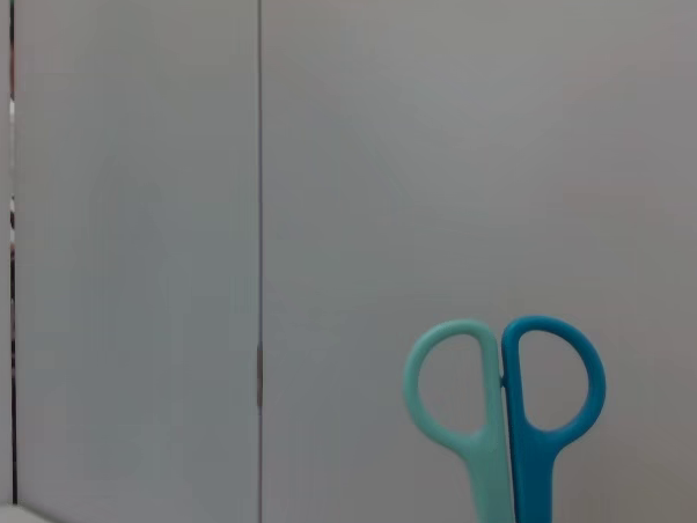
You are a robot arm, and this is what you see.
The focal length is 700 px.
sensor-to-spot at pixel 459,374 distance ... 42.4 cm.
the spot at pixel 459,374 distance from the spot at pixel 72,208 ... 45.4 cm.
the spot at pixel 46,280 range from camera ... 73.4 cm.
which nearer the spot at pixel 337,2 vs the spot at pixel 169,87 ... The spot at pixel 337,2.
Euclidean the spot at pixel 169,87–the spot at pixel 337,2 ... 19.0 cm.
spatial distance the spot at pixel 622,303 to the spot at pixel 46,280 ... 58.7 cm.
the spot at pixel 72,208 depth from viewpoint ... 70.0 cm.
